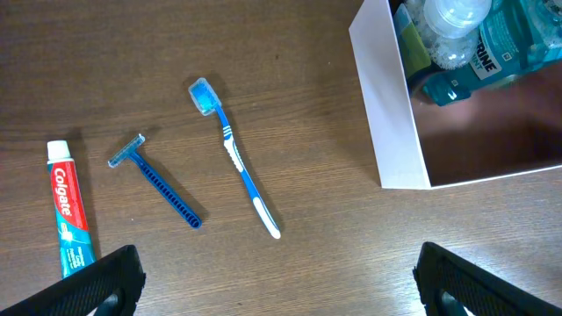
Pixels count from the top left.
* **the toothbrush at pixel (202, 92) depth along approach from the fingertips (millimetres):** 233
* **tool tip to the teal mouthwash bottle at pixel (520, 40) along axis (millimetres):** 155
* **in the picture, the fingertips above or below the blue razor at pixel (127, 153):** below
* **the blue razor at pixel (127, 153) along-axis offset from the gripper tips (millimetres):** 197
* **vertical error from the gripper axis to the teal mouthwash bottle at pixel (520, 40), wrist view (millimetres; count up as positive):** +59
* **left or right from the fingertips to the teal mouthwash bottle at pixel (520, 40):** right
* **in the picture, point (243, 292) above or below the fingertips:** below
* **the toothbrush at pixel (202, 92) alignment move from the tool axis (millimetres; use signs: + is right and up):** -85, +2
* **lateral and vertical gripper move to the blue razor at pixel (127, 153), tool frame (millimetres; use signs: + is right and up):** -161, -53
